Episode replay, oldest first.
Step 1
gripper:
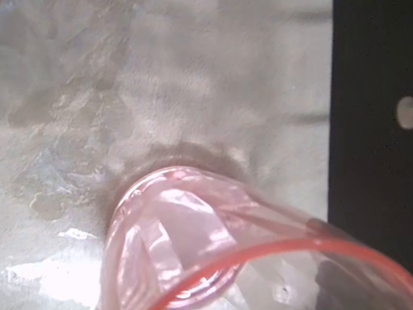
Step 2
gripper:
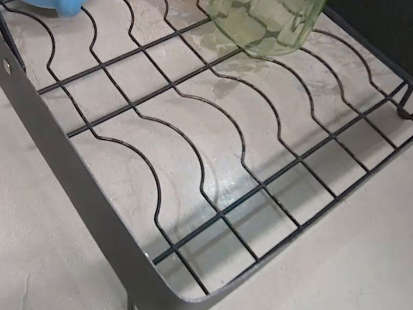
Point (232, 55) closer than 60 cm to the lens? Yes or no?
Yes.

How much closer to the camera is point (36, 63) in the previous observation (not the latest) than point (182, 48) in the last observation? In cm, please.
18.8 cm.

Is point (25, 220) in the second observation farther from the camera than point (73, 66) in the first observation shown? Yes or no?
Yes.

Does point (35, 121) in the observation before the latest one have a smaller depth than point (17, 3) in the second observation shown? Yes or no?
Yes.

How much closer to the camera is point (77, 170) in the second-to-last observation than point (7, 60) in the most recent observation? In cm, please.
5.1 cm.

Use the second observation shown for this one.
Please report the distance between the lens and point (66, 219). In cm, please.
22.7 cm.

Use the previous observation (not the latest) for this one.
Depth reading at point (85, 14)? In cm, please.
14.3 cm.

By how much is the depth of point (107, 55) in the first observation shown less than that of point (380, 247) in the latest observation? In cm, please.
14.0 cm.

